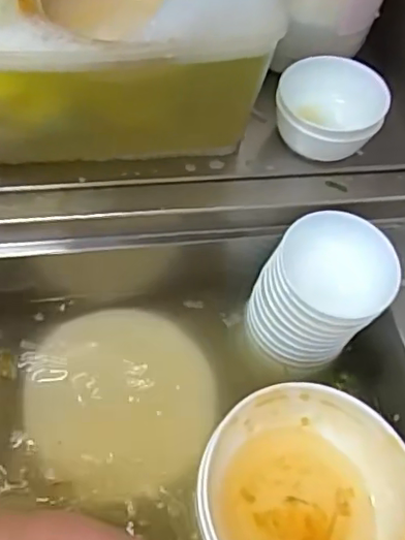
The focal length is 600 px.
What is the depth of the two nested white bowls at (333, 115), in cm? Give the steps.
Edge pixels: (275, 108), (389, 108)
Physical size ≈ 11.7 cm
Apparent size = 389 - 275 = 114 px
Distance from the camera = focal length * physical size / apparent size = 600 * 11.7 / 114 = 61.6 cm
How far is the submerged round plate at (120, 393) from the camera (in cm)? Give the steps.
Edge pixels: (22, 405), (218, 405)
Physical size ≈ 19.2 cm
Apparent size = 218 - 22 = 196 px
Distance from the camera = focal length * physical size / apparent size = 600 * 19.2 / 196 = 58.8 cm
